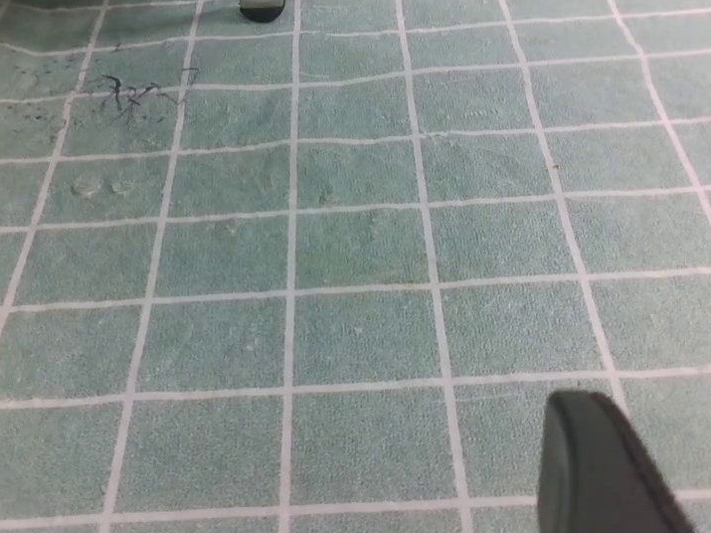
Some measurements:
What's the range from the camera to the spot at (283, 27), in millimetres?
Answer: 412 mm from the camera.
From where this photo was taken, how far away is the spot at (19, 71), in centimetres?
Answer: Maybe 39.8 cm.
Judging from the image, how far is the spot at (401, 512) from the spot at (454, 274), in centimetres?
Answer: Looks like 8.7 cm.
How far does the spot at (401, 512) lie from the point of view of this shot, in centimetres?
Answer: About 24.2 cm.
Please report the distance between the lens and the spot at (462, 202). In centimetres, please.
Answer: Roughly 32.4 cm.
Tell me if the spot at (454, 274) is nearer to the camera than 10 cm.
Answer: no
